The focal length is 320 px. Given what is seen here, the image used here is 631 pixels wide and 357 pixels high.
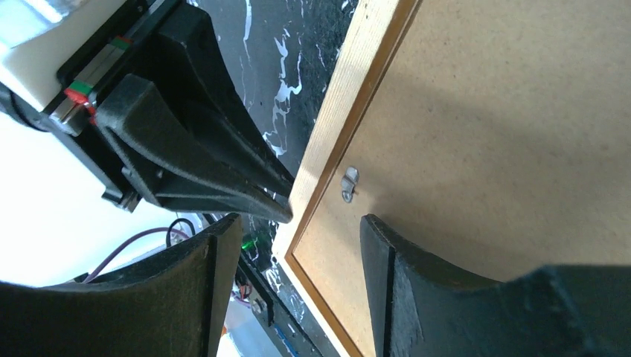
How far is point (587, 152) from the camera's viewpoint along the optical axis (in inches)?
3.06

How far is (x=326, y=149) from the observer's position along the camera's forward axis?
14.9 cm

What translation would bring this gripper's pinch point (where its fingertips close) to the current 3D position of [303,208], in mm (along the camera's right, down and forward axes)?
(0, -2, 40)

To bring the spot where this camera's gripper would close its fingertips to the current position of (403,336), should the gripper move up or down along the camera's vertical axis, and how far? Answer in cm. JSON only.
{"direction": "down", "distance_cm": 2.0}

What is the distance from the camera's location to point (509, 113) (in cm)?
8.9

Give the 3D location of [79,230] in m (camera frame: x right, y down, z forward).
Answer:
(-0.467, 0.097, 0.631)

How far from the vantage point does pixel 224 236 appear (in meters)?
0.117

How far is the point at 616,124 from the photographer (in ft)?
0.236

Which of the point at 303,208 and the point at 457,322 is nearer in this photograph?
the point at 457,322

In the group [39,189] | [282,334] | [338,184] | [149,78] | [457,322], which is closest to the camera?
[457,322]

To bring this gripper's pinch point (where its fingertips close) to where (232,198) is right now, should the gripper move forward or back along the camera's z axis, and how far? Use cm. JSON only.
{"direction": "forward", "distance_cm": 3.9}

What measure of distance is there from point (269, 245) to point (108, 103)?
0.228m

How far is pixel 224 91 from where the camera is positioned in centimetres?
15.7

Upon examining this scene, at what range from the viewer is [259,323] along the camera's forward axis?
0.492m

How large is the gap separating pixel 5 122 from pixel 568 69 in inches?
25.67

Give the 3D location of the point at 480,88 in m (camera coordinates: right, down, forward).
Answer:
(0.047, -0.027, 0.092)

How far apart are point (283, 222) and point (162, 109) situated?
10.3 centimetres

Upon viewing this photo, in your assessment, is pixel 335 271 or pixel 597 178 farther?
pixel 335 271

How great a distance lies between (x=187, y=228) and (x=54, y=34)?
50.3 centimetres

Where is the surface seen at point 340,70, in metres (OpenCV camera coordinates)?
(0.009, -0.042, 0.120)

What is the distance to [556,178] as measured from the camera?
0.280 ft

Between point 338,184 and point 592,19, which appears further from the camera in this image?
point 338,184

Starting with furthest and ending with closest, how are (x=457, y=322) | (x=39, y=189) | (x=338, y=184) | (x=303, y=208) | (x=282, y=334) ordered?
(x=39, y=189), (x=282, y=334), (x=303, y=208), (x=338, y=184), (x=457, y=322)

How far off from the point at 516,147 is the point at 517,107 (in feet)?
0.037

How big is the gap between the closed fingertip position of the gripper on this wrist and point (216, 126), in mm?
66

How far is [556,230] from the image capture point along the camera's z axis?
3.54 inches

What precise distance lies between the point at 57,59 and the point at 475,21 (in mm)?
131
